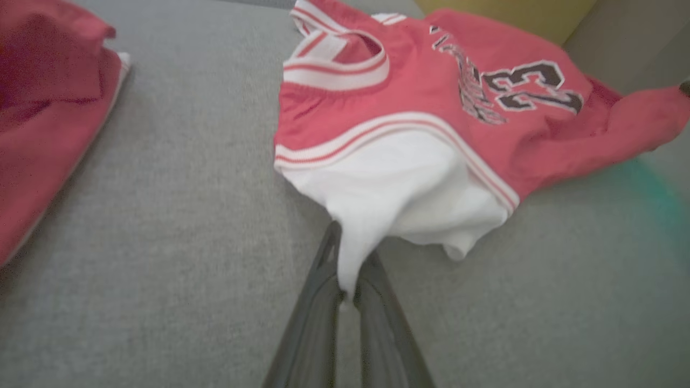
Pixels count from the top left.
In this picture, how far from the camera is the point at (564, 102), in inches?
Maybe 9.0 in.
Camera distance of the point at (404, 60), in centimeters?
Estimated at 22.9 cm.
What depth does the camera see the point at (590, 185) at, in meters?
Estimated at 0.212 m.
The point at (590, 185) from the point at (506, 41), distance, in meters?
Around 0.184 m, point to point.
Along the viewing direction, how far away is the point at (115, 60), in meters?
Estimated at 0.141 m.
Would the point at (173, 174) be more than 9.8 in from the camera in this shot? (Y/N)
N.
